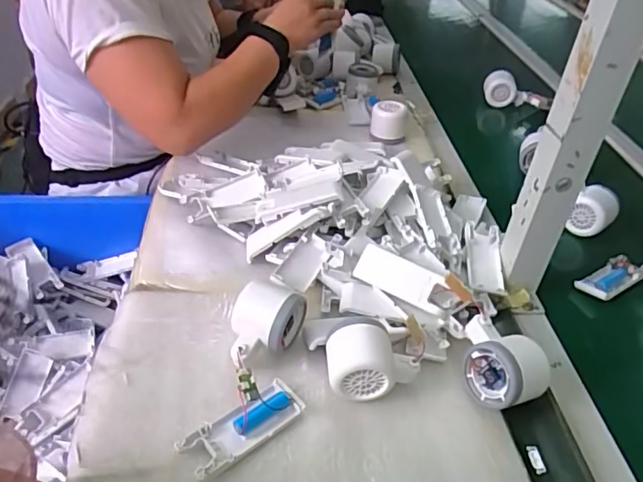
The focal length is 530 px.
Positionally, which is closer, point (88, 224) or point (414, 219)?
point (414, 219)

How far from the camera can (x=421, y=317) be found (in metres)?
0.51

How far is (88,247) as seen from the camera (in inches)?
31.43

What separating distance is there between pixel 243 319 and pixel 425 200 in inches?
11.25

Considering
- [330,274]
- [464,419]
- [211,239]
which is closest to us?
[464,419]

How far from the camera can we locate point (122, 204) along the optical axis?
0.76 metres

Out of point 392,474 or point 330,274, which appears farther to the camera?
point 330,274

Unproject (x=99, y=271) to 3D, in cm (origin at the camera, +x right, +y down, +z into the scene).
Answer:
(-34.3, 4.8, 81.2)

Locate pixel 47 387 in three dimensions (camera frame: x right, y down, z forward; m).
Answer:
(-0.345, 0.185, 0.652)

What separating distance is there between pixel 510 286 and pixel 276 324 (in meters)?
0.27

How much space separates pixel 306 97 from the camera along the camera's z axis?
3.219 feet

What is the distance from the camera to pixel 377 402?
0.47 metres

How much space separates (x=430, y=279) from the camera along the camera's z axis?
0.52 m

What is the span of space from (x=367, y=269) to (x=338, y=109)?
48.5 centimetres

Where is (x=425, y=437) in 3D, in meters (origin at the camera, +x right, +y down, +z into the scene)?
(0.087, 0.166, 0.439)

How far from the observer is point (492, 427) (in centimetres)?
44.8

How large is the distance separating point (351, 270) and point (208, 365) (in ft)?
0.59

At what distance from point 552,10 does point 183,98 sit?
2124 millimetres

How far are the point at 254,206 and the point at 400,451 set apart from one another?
0.32 m

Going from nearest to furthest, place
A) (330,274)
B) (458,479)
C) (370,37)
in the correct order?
(458,479)
(330,274)
(370,37)

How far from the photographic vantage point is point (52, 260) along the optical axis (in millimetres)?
801

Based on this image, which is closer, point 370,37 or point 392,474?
point 392,474

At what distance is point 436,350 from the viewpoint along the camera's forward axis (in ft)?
1.64
